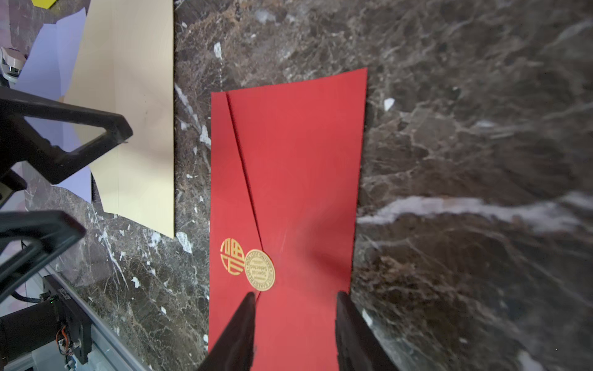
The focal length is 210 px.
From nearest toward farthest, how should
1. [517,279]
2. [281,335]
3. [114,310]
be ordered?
[517,279] → [281,335] → [114,310]

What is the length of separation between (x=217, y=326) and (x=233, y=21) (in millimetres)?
211

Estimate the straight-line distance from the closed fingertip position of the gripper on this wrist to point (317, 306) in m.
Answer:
0.03

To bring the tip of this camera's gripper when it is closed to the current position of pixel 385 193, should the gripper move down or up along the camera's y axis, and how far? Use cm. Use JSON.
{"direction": "up", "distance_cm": 4.7}

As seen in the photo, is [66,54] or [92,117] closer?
[92,117]

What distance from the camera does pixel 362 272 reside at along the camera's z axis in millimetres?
109

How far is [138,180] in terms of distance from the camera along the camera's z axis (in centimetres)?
21.1

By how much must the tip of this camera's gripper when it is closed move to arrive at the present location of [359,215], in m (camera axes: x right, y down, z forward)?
(0.033, -0.036, 0.012)

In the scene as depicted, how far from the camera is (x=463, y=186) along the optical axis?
0.281ft

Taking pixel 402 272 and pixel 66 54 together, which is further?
pixel 66 54

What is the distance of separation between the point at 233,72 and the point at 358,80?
86 mm

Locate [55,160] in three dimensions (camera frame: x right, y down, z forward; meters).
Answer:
(-0.171, -0.017, 0.148)

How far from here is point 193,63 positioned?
0.529 ft

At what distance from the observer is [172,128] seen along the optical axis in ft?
0.58

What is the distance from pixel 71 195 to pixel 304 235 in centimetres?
40.0

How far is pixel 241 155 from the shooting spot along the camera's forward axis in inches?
5.59

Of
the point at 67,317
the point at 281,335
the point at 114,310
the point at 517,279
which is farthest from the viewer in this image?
the point at 67,317

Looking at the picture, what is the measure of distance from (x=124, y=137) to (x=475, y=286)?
0.23 metres

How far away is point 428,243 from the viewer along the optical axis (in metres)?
0.09

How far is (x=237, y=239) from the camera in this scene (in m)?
0.15

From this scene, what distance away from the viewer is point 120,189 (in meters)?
0.23

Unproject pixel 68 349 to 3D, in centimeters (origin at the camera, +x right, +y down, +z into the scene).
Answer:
(-35.0, 23.6, 32.1)

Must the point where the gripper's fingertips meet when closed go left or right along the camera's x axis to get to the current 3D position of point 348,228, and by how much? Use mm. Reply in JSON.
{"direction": "right", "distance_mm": 28}

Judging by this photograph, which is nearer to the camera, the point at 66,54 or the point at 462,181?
the point at 462,181

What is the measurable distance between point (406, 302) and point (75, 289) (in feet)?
1.61

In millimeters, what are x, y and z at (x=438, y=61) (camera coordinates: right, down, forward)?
(61, -49, 87)

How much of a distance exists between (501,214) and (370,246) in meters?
0.05
